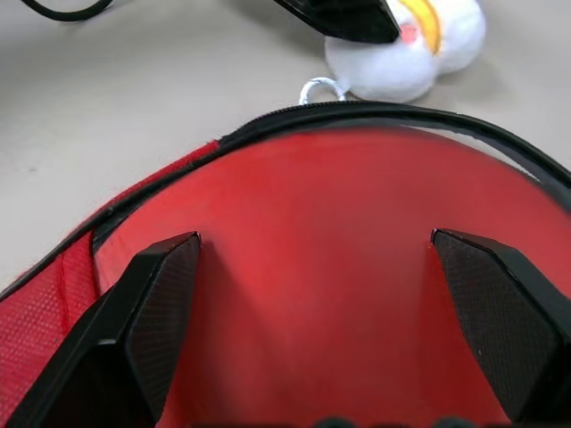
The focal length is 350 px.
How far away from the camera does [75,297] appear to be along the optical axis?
0.10 m

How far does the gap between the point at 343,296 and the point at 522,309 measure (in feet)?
0.13

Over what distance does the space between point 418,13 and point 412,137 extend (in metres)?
0.07

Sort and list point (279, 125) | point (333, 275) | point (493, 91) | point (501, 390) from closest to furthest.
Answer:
1. point (501, 390)
2. point (333, 275)
3. point (279, 125)
4. point (493, 91)

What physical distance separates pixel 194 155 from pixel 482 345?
10.6 cm

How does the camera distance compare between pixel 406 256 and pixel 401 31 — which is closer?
pixel 406 256

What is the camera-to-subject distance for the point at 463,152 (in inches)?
4.79

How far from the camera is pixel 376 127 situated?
0.459 feet

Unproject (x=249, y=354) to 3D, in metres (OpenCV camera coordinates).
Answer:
(-0.008, 0.035, 0.088)

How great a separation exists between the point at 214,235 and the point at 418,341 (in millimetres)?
62

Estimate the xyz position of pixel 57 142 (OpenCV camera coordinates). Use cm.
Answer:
(-10.3, -3.4, 16.1)

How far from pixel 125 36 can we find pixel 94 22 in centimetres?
2.6

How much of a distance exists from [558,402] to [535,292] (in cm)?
1.8

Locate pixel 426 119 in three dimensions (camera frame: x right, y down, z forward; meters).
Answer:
(0.061, -0.040, 0.145)

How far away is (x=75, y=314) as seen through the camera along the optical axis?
0.319 ft

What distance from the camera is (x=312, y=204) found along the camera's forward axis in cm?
10.8

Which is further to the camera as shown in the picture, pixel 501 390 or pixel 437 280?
pixel 437 280

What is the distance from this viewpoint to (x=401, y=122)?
0.14 metres

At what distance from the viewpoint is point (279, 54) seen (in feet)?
0.65

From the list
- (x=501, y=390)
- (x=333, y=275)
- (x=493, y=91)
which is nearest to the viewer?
(x=501, y=390)

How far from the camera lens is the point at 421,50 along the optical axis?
0.16 metres

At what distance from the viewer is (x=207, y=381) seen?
0.09 metres
